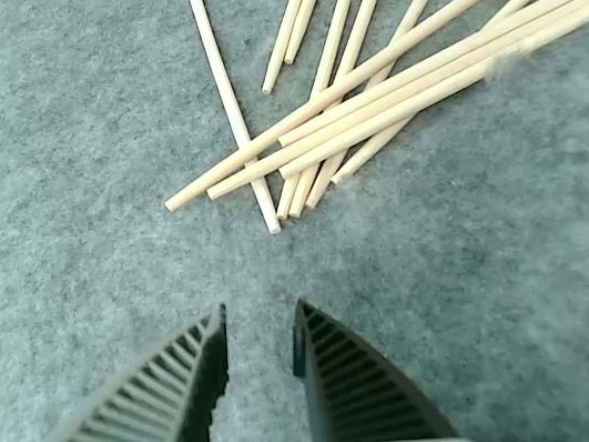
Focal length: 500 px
Q1. The surface at 277,385 — depth in inches?
A1. About 5.5 inches from the camera.

Q2. Need to know if the surface at 271,323 is further from the camera than the surface at 123,64.
A2. No.

Q3. Is the camera more than 3 inches away from the surface at 321,196?
A3. Yes.

Q4. distance from camera to the surface at 204,257 in inches?
A4. Its depth is about 6.3 inches.

Q5. How far from the camera would you say the surface at 39,327 is in inches?
A5. The surface at 39,327 sits about 6.5 inches away.

Q6. What depth does the camera see the surface at 141,111 at in inches?
A6. That's 7.4 inches.

